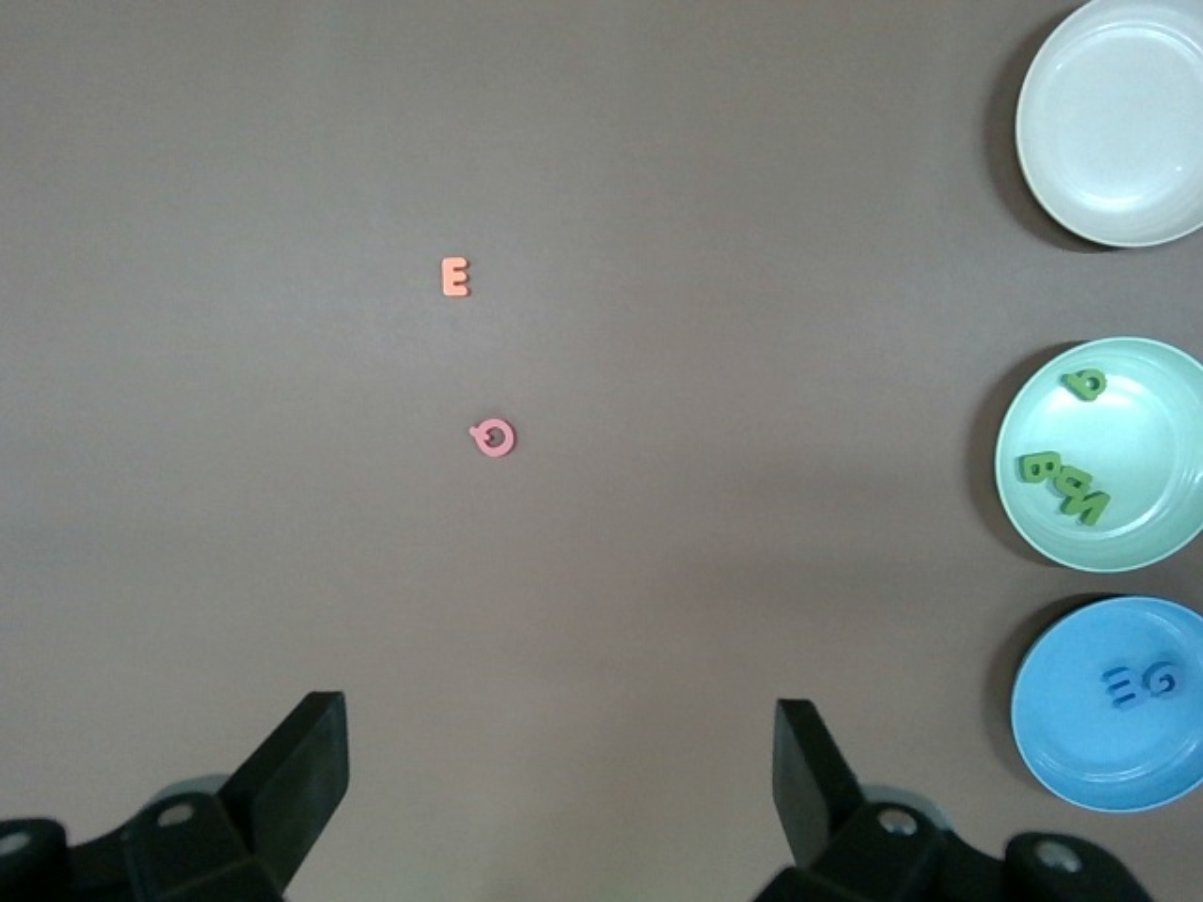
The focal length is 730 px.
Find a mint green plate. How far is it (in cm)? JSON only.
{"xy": [1124, 431], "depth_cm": 61.7}
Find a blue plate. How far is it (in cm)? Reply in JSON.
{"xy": [1109, 686], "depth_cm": 64.6}
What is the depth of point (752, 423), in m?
0.63
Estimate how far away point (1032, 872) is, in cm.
9.3
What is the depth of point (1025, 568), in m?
0.64
